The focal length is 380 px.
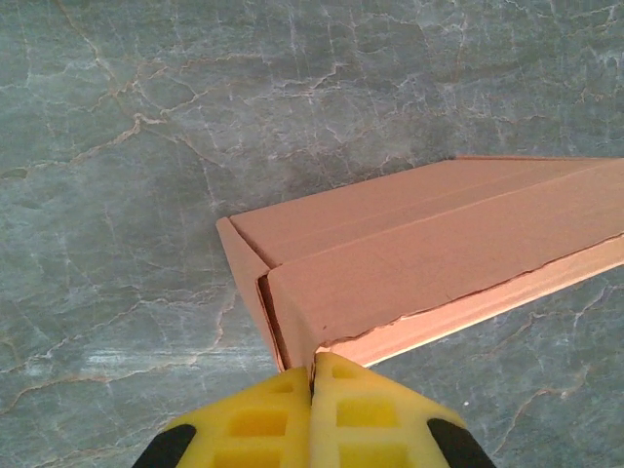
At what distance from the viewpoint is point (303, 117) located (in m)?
0.21

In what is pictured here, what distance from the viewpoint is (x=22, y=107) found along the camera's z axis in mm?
168

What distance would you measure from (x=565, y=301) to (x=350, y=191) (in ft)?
0.69

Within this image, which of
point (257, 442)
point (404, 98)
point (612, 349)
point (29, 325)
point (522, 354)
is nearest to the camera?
point (257, 442)

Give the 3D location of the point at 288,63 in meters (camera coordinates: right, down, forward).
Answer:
(-0.010, -0.090, 0.201)

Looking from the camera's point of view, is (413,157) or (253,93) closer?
(253,93)

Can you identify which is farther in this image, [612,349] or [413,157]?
[612,349]

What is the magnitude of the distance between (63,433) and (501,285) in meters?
0.22

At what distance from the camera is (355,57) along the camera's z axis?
0.21 m

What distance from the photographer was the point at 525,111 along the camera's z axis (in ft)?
0.83

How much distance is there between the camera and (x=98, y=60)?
17.4cm

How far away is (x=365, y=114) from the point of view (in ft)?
0.72

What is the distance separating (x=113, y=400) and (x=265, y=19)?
8.34 inches

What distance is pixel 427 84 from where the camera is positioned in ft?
0.75

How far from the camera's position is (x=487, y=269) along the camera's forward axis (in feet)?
0.35

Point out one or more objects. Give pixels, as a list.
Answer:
- paper box [429, 264]

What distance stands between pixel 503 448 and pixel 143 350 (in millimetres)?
276

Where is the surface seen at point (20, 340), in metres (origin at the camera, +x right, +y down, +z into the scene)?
(-0.137, 0.050, 0.181)
